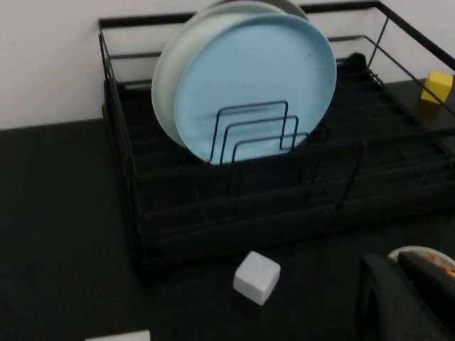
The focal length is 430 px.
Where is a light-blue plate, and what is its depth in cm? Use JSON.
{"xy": [269, 58], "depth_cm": 51.1}
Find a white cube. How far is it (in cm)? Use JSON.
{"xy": [258, 273], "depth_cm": 43.0}
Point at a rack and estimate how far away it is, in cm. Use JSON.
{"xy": [373, 166], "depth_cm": 57.9}
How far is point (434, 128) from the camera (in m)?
0.662
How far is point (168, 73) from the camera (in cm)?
49.9
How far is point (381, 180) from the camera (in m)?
0.557
